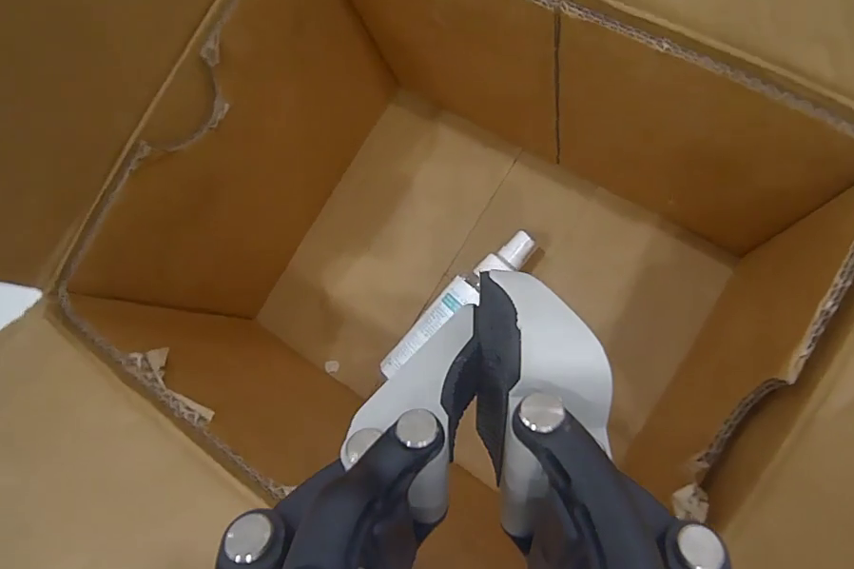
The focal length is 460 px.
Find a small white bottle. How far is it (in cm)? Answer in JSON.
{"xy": [461, 292], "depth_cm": 29.9}
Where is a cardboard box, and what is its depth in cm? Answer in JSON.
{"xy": [191, 104], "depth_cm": 22.3}
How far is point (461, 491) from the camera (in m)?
0.282
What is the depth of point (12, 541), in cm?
15.7
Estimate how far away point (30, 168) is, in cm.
17.8
